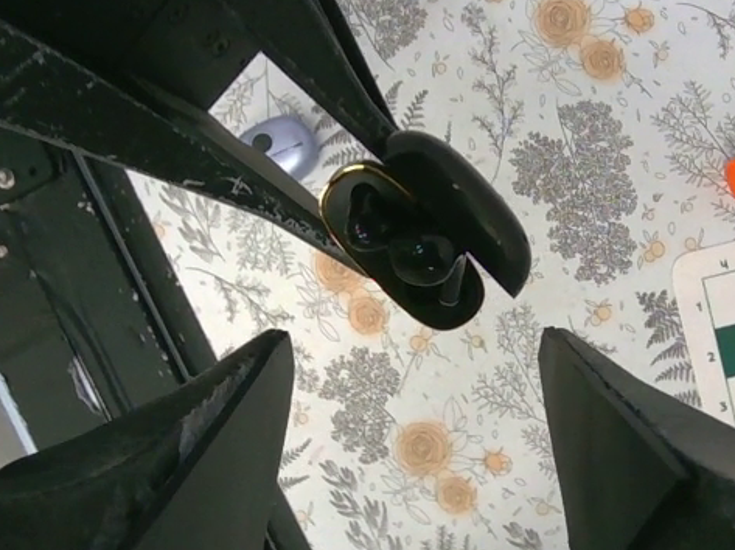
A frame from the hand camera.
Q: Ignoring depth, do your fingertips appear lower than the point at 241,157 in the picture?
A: Yes.
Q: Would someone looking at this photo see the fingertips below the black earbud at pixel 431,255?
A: Yes.
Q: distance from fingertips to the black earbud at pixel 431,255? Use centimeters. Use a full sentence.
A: The gap between the jaw tips and the black earbud at pixel 431,255 is about 3.1 centimeters.
